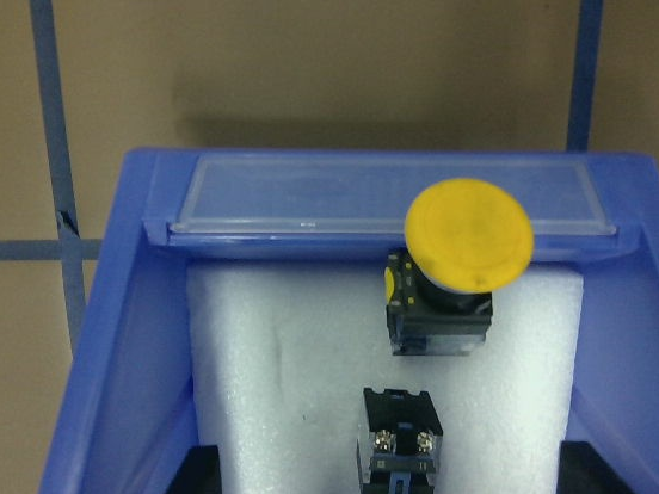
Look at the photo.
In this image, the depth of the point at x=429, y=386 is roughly 24.8 cm.
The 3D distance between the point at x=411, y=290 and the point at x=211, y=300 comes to 9.4 cm.
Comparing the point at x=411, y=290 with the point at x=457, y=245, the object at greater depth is the point at x=411, y=290.
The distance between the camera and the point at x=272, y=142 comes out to 25.7 cm.
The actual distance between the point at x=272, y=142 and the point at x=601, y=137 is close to 15.1 cm.
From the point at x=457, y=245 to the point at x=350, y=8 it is 13.5 cm.
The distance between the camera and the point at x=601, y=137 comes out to 25.3 cm.
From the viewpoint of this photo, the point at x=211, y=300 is 24.2 cm away.
